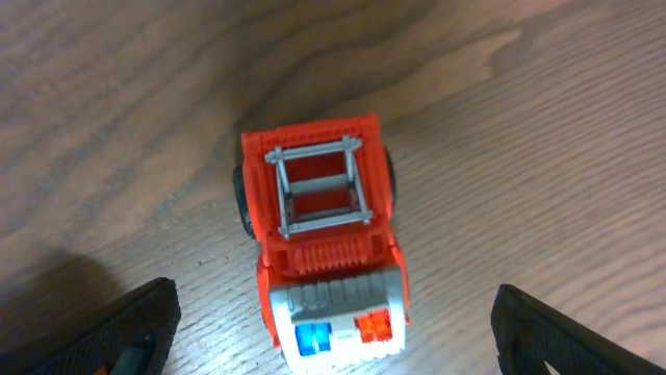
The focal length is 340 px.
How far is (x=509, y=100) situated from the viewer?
166 mm

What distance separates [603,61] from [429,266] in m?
0.14

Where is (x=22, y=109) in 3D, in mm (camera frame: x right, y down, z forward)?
(-137, -34, 149)

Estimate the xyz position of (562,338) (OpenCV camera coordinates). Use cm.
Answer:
(4.6, 3.0, 6.7)

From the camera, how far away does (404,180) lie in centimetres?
16.5

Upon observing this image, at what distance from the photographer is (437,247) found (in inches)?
6.67

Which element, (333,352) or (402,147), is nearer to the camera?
(333,352)

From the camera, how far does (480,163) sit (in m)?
0.17

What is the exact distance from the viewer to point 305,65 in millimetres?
157

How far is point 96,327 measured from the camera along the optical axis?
69 millimetres

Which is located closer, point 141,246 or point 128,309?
point 128,309

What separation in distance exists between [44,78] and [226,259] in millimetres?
114

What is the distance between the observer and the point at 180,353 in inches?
6.45

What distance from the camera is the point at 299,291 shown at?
99 millimetres

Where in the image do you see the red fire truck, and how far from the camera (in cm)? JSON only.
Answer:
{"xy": [323, 260], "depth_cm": 10.1}

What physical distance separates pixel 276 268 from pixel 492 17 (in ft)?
0.51

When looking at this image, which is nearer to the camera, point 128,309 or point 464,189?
point 128,309

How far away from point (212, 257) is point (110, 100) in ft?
0.28
